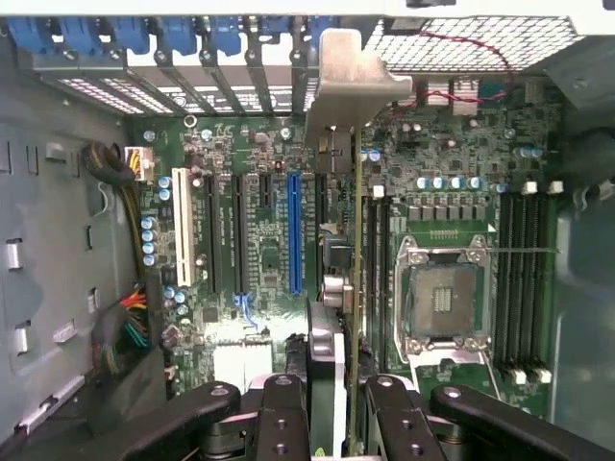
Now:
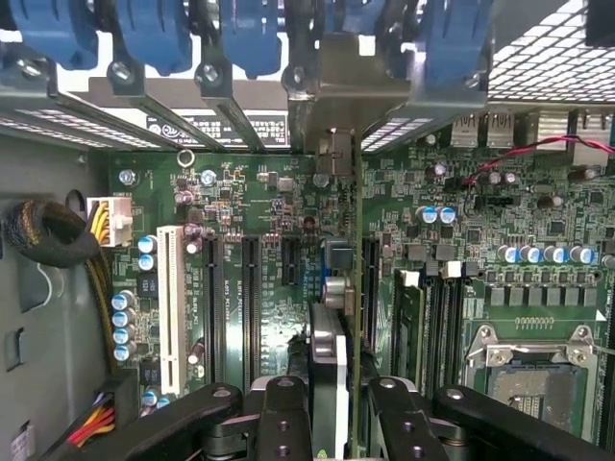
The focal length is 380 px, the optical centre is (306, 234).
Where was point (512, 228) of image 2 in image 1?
[424, 165]
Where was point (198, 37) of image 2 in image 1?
[200, 37]
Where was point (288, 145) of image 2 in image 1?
[262, 110]
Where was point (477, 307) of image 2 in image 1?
[401, 224]
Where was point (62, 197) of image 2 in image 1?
[109, 146]
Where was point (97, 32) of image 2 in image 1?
[149, 35]
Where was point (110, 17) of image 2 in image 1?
[155, 27]
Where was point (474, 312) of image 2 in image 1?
[399, 227]
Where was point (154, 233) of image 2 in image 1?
[169, 174]
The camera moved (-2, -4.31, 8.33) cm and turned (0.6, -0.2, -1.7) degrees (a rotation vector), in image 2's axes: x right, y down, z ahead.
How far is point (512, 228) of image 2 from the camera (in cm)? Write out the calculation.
Same point in image 1: (424, 165)
Lens distortion: small
With the camera's turn undone = (424, 165) rotated by (-0.6, 0.2, 1.7) degrees = (427, 173)
Parallax in x = 427 - 512 = -85 px
Pixels from centre = 427 - 306 = 121 px
Depth = (focal length · move right - pixels from centre · move ahead) / parallax = (380 · (-2) - 121 · 8.33) / (-85) = (-760 - 1007.93) / (-85) = -1767.93 / (-85) = 20.8 cm
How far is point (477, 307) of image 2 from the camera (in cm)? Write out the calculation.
Same point in image 1: (401, 224)
Lens distortion: small
With the camera's turn undone = (401, 224) rotated by (-0.6, 0.2, 1.7) degrees = (403, 231)
Parallax in y = 231 - 307 = -76 px
Pixels from centre = 231 - 234 = -3 px
Depth = (focal length · move down - pixels from centre · move ahead) / parallax = (380 · (-4.31) - (-3) · 8.33) / (-76) = (-1637.8 - (-24.99)) / (-76) = -1612.81 / (-76) = 21.2 cm
